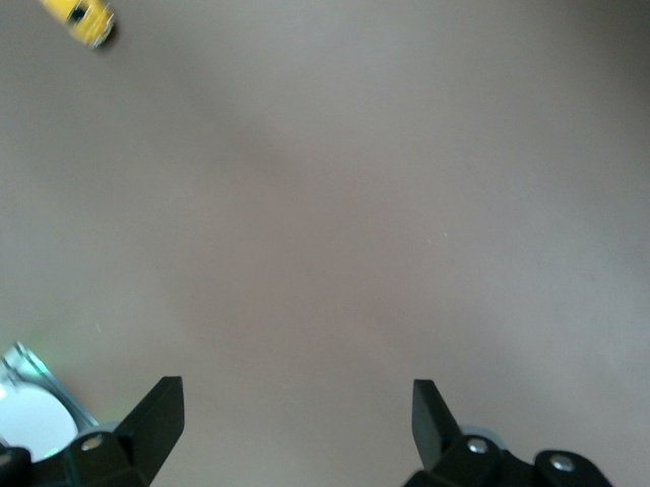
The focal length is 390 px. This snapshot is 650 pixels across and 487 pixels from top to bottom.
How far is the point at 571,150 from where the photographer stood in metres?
0.404

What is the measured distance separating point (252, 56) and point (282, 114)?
2.83 inches

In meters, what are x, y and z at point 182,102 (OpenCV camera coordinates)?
(-0.173, -0.169, 0.466)

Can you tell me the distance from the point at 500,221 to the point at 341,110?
21.4 centimetres

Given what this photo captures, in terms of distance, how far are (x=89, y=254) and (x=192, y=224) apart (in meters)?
0.164

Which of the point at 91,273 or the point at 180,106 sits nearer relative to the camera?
the point at 180,106

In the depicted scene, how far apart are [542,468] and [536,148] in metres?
0.389

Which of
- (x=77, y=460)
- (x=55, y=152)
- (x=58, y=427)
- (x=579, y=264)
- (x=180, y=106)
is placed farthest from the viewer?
(x=58, y=427)

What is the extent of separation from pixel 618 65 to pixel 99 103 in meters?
0.577

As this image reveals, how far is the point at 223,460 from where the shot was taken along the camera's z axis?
57.4cm

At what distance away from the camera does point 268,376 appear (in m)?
0.528

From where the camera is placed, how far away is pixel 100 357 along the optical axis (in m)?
0.572

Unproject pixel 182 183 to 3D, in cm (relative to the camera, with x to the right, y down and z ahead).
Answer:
(-18.1, -7.7, 48.8)

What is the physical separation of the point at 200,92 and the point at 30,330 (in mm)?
444

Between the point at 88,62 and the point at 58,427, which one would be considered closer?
the point at 88,62

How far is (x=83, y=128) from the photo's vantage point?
0.495 meters

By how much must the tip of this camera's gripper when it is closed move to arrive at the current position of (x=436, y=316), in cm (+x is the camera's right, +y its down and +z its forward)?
(14.0, 2.5, 30.5)

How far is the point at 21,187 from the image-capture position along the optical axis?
53.1 cm

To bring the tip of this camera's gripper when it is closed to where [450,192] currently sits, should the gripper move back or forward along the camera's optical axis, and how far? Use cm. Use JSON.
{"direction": "forward", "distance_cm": 27.1}

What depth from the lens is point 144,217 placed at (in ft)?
1.666

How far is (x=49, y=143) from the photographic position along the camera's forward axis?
509 mm

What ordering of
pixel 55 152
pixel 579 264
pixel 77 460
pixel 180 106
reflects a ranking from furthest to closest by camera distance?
pixel 55 152, pixel 180 106, pixel 579 264, pixel 77 460

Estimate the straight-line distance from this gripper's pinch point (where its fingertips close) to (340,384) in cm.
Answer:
36.9

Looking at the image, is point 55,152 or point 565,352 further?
point 55,152

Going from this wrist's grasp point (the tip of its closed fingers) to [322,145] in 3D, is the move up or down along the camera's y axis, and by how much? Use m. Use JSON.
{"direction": "up", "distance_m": 0.173}

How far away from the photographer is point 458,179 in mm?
430

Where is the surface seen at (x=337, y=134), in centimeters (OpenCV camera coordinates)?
(1.1, -12.5, 44.3)
